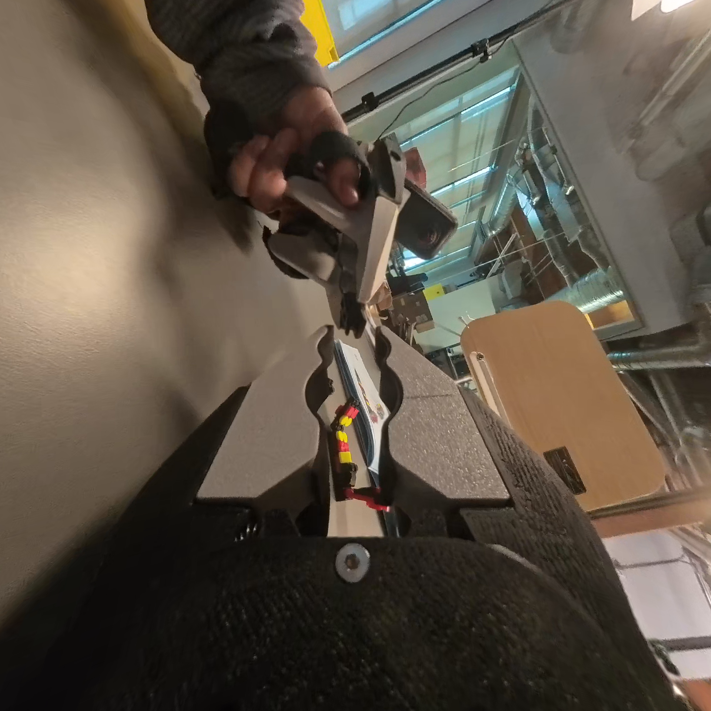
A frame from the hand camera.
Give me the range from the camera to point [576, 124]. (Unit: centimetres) 258.6 centimetres
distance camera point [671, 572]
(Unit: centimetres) 371.3 centimetres
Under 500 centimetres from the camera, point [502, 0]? yes
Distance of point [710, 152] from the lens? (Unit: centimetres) 222.5 centimetres
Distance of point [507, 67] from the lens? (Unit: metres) 2.920 metres
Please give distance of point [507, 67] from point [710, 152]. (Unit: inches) 74.0 inches
